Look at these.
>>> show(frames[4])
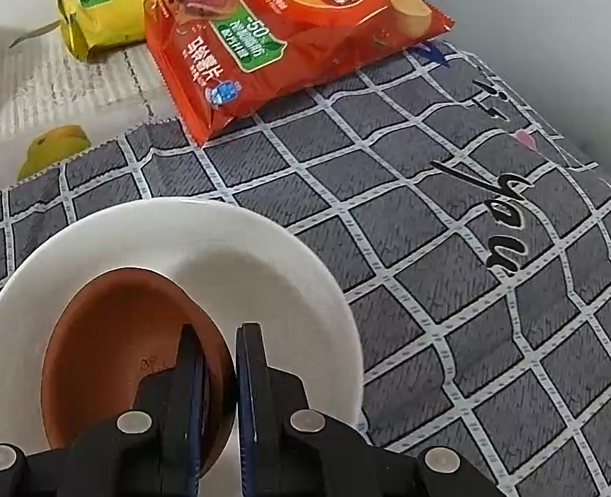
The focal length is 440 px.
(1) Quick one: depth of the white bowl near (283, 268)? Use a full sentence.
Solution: The white bowl near (283, 268) lies at roughly 0.143 m from the camera.
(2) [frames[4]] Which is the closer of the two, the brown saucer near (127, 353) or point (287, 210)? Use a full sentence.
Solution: Out of the brown saucer near (127, 353) and point (287, 210), closest to the camera is the brown saucer near (127, 353).
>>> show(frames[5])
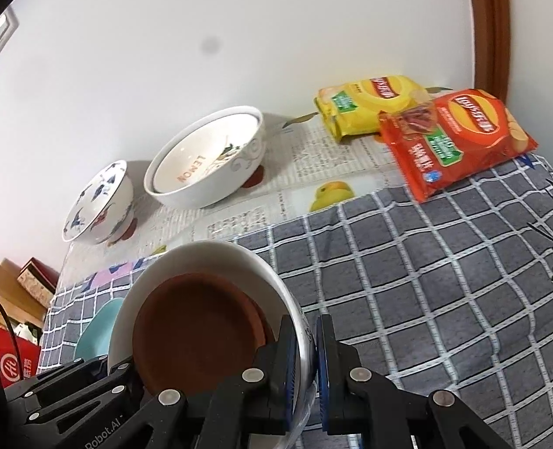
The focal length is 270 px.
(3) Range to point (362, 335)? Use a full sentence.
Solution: From where the picture was taken, point (362, 335) is about 0.198 m away.
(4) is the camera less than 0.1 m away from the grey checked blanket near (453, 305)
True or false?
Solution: false
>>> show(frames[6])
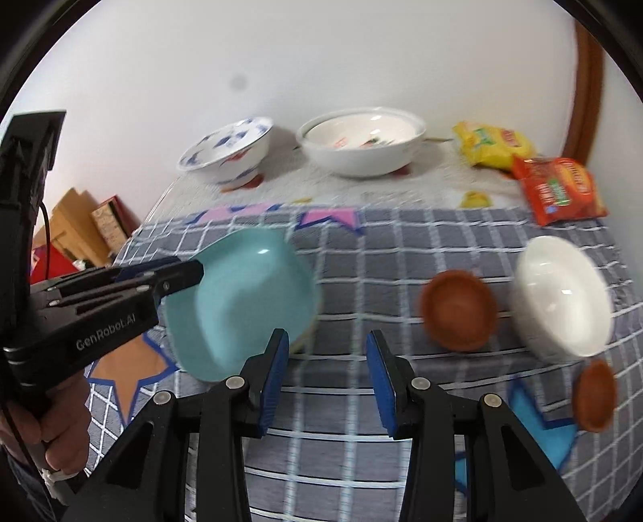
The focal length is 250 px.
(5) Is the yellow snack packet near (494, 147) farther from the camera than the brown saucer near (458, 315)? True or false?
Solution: true
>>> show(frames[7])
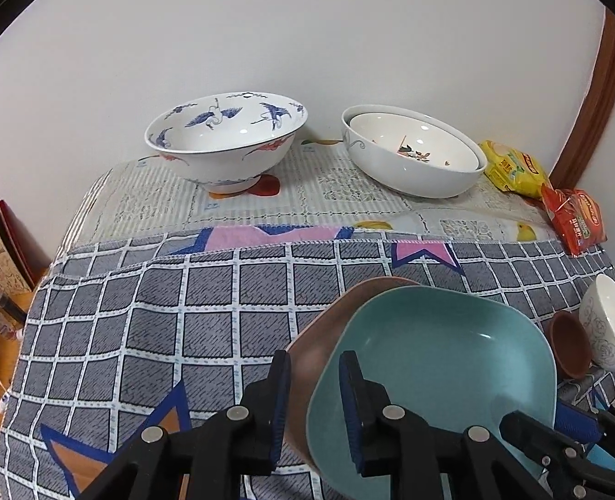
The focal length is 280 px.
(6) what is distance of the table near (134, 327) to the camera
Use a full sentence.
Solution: Measured from the camera, the table near (134, 327) is 0.173 m away.
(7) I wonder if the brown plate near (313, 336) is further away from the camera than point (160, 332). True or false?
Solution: false
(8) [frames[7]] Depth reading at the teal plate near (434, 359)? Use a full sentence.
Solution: The teal plate near (434, 359) appears at a camera distance of 0.147 m.
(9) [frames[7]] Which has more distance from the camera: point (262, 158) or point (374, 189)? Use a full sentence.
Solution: Of point (374, 189) and point (262, 158), the more distant from the viewpoint is point (374, 189).
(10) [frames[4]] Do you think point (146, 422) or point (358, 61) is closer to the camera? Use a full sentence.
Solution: Of point (146, 422) and point (358, 61), the one in front from the camera's view is point (146, 422).
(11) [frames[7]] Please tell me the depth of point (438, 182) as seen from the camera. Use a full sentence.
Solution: Seen from the camera, point (438, 182) lies at a depth of 0.276 m.
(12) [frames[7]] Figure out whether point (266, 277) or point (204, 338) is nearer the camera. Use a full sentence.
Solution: Between point (204, 338) and point (266, 277), the one more in the foreground is point (204, 338).
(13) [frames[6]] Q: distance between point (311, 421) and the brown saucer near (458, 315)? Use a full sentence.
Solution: The distance from point (311, 421) to the brown saucer near (458, 315) is 0.152 m.
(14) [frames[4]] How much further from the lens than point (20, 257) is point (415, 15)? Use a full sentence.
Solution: Along the depth axis, point (415, 15) lies beyond point (20, 257) by 0.069 m.
